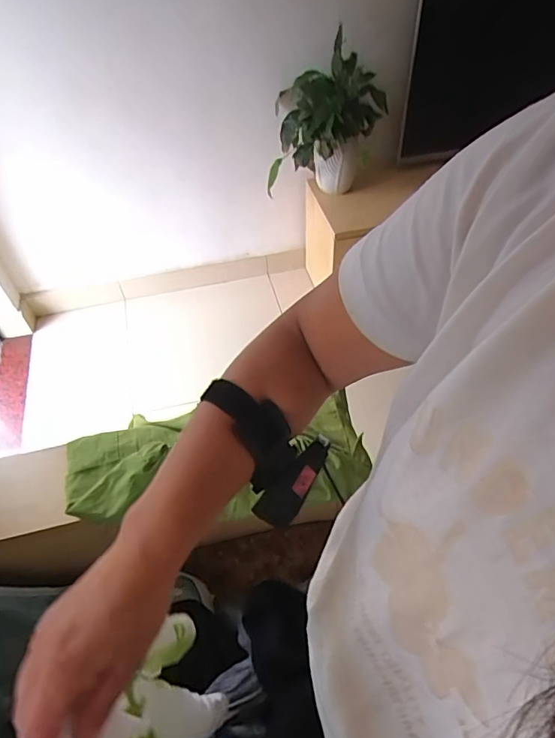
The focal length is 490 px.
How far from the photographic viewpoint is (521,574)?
0.636 feet

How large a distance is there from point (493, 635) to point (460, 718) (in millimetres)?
48

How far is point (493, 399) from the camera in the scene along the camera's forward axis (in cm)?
21.3

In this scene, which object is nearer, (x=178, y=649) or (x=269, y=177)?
(x=178, y=649)

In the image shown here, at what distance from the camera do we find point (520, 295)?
213 millimetres

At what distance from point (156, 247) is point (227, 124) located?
470 mm

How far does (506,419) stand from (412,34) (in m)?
1.458

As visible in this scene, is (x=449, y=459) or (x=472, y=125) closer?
(x=449, y=459)

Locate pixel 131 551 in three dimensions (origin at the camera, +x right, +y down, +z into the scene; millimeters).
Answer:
(-87, 109, 292)

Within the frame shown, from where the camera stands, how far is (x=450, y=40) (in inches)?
56.74

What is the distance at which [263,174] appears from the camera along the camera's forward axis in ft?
5.509

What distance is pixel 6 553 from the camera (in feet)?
2.394

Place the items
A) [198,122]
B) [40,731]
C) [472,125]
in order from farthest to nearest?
[472,125] > [198,122] > [40,731]

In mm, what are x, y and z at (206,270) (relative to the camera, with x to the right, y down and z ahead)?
(-250, -348, 1765)

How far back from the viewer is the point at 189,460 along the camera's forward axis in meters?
0.324

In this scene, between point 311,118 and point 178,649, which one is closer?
point 178,649

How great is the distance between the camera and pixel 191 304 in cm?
183.8

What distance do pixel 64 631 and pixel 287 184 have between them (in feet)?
4.706

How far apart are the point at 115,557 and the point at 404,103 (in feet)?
4.936

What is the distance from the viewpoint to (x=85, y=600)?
279mm

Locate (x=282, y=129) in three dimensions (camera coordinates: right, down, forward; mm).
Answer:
(14, -642, 1343)

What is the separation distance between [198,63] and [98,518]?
961 millimetres

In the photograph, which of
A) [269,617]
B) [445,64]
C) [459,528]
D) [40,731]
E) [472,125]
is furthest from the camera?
[472,125]
